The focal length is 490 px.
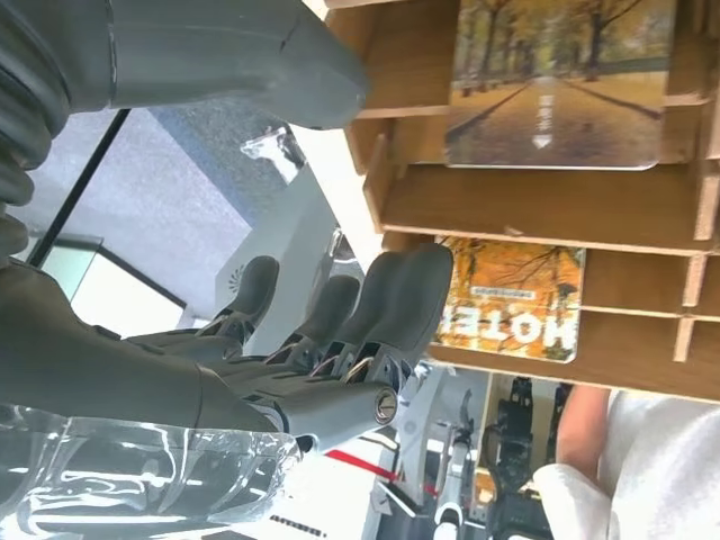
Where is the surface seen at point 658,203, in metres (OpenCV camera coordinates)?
(0.091, -0.020, 0.147)

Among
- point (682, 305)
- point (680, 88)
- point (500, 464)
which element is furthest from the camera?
point (500, 464)

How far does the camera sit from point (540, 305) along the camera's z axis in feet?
0.53

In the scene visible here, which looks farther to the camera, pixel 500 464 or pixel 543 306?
pixel 500 464

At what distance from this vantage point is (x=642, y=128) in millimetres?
115

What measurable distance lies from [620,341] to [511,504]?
1.95 meters

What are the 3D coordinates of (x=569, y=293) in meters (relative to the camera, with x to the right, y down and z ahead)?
(0.069, 0.008, 0.159)

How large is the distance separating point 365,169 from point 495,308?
0.07 m

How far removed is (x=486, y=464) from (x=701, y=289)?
205.2 cm

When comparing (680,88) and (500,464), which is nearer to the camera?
(680,88)

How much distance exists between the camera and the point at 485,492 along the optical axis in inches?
76.65

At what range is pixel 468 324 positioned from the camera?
0.17 meters

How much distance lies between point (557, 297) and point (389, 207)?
6.4 cm

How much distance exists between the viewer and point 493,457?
1996mm

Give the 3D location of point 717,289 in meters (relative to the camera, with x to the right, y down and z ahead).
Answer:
(0.113, 0.006, 0.153)

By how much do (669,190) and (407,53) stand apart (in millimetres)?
91

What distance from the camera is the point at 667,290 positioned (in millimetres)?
157

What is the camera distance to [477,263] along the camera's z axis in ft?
0.56

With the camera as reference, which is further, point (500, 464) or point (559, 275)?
point (500, 464)

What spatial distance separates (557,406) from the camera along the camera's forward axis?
2009 mm

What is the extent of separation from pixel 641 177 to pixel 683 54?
0.132 ft

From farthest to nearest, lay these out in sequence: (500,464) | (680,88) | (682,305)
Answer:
(500,464)
(682,305)
(680,88)

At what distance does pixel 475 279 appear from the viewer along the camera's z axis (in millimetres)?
172
